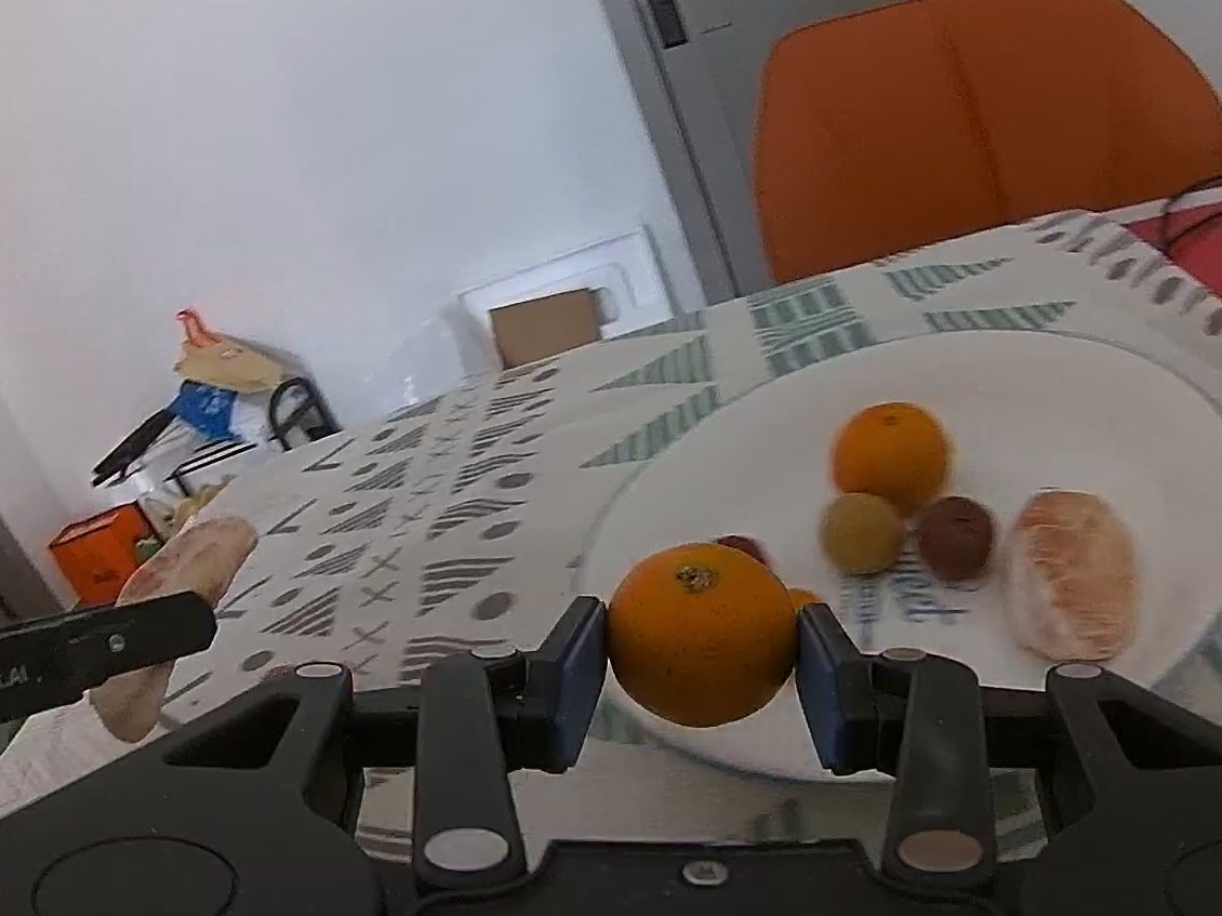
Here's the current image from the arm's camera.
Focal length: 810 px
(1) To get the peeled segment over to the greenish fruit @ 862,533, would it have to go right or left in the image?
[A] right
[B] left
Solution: [B]
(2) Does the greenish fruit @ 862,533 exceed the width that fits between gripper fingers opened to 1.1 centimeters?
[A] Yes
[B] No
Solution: [A]
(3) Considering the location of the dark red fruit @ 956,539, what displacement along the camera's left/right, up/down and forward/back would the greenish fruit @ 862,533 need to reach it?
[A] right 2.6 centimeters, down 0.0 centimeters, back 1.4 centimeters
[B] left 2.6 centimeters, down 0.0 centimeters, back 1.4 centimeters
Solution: [A]
